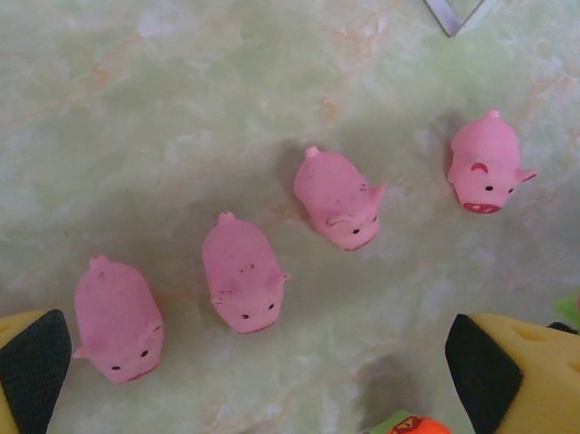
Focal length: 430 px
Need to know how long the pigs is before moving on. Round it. 2 in.
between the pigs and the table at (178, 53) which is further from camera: The table.
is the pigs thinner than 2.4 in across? Yes.
